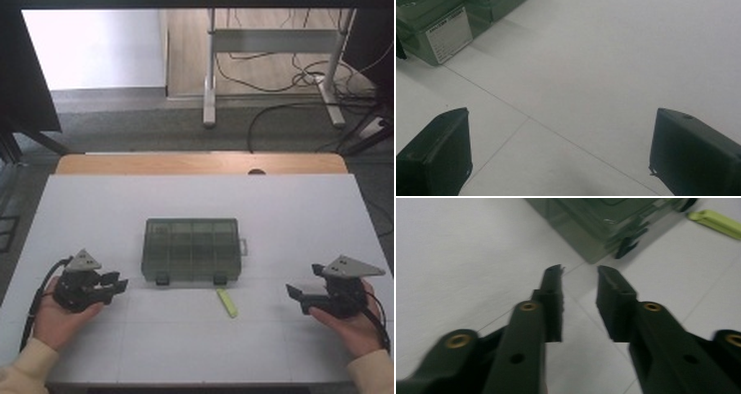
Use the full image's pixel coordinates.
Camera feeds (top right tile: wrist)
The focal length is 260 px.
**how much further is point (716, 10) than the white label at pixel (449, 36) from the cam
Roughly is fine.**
7 centimeters.

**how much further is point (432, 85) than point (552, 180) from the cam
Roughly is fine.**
4 centimeters.

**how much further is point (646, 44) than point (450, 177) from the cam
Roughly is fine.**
14 centimeters.

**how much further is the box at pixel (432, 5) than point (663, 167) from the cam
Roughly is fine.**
6 centimeters.

